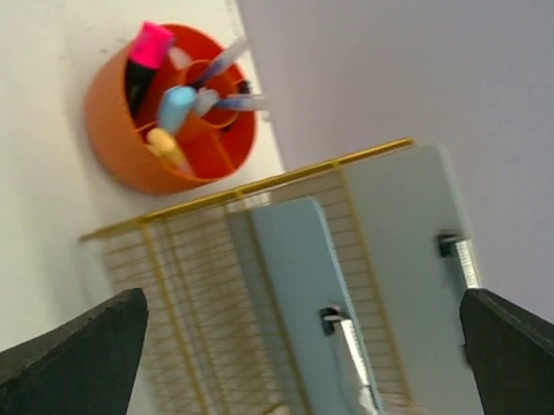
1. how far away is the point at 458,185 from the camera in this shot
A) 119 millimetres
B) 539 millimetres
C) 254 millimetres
B) 539 millimetres
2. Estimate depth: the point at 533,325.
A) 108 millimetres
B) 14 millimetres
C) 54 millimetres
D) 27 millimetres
A) 108 millimetres
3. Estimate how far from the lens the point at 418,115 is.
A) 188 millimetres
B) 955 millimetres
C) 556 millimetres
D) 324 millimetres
C) 556 millimetres
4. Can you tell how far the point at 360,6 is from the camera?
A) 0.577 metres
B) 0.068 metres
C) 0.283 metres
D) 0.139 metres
A) 0.577 metres
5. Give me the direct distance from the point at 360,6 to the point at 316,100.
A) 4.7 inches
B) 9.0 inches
A) 4.7 inches
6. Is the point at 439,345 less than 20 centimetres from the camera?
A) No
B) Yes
A) No
